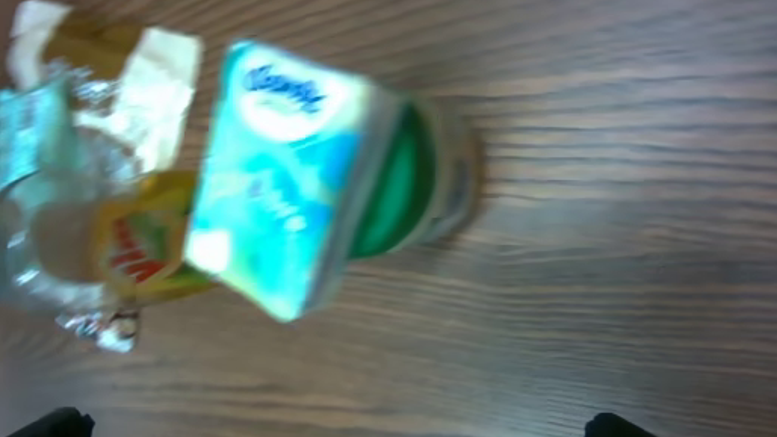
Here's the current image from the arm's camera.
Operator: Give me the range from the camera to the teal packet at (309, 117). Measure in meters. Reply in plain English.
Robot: The teal packet at (309, 117) appears at a camera distance of 0.135 meters.
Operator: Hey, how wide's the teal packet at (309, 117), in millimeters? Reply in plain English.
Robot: A gripper closing on the teal packet at (309, 117) needs an opening of about 53 millimeters.
